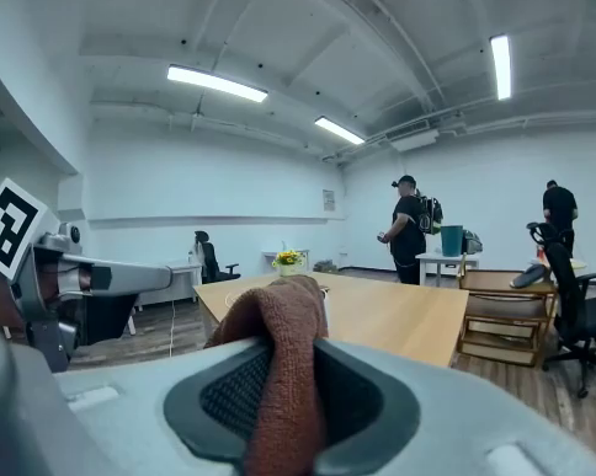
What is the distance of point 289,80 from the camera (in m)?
2.337

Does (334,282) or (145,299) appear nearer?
(334,282)

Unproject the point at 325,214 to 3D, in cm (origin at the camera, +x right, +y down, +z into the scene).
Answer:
(70.9, -59.9, 470.5)

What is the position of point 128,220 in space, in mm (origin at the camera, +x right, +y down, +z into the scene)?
(-2541, -278, 2216)

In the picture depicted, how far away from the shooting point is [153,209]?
2.417 metres

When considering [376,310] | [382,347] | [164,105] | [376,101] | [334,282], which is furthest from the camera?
[376,101]

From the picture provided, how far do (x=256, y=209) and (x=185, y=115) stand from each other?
6.754 ft

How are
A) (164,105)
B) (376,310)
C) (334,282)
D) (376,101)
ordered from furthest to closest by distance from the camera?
1. (376,101)
2. (164,105)
3. (334,282)
4. (376,310)

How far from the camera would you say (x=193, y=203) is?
2.820 m

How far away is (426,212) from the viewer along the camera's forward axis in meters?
1.523

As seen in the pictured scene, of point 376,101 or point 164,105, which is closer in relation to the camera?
point 164,105

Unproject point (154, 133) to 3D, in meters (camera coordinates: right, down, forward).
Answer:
(-2.338, -1.737, 2.374)

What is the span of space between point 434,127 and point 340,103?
182.8 cm

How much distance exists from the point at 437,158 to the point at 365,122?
172.5cm

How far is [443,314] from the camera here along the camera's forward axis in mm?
459

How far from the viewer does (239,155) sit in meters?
3.327

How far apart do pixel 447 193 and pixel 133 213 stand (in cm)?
555.8

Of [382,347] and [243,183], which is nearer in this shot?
[382,347]

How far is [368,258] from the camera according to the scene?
15.235ft

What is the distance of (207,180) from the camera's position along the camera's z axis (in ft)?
9.700

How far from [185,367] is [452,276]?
439.4 cm

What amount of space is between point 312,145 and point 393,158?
1978 mm

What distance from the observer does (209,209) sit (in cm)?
298.6
